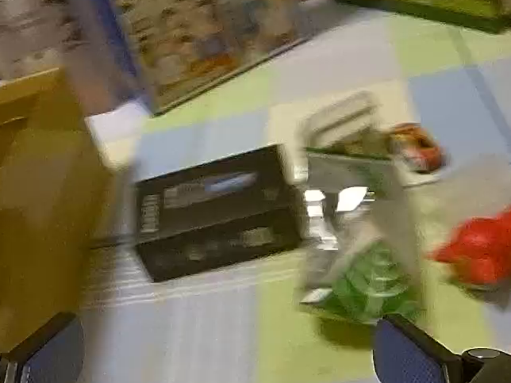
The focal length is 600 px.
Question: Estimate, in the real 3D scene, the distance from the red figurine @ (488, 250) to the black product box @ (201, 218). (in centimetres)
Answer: 20.6

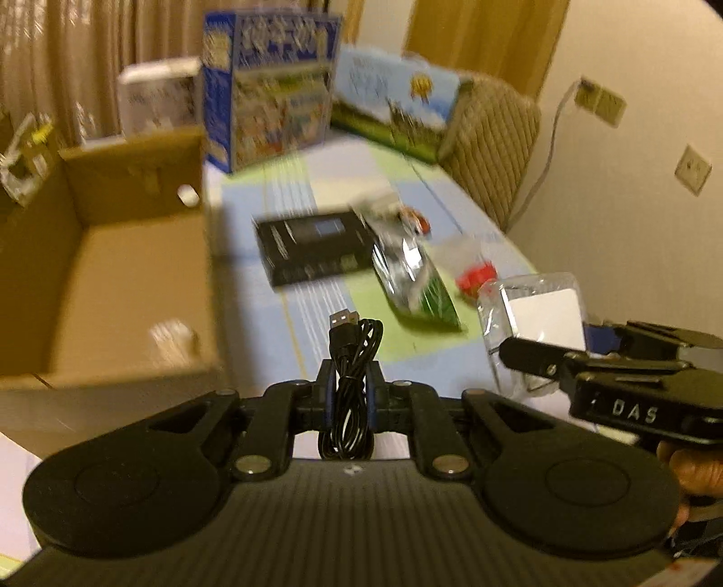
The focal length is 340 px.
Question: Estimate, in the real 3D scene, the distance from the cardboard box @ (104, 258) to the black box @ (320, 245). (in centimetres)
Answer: 28.8

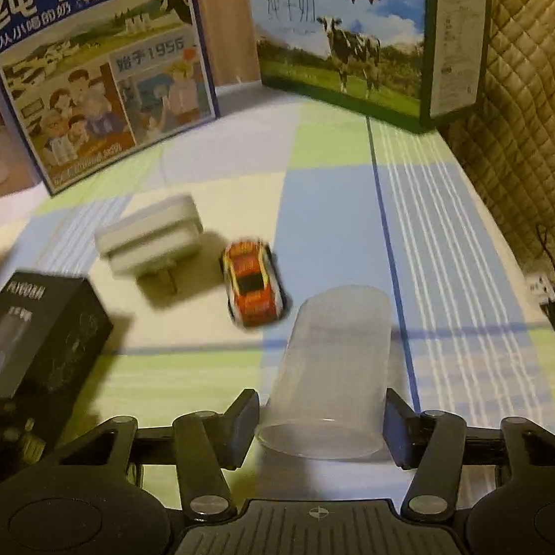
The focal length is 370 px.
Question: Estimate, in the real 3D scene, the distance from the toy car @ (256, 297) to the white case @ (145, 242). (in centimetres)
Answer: 7.0

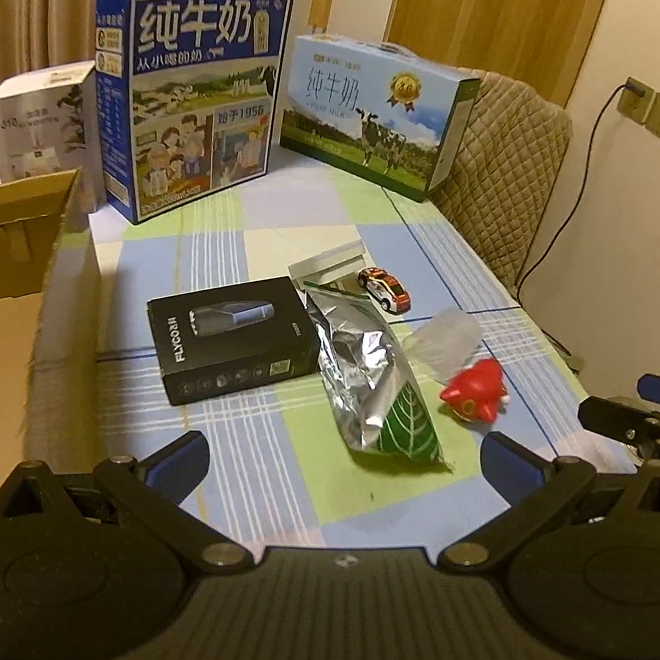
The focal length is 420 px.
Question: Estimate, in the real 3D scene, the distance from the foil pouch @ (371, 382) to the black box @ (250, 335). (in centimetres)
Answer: 9.9

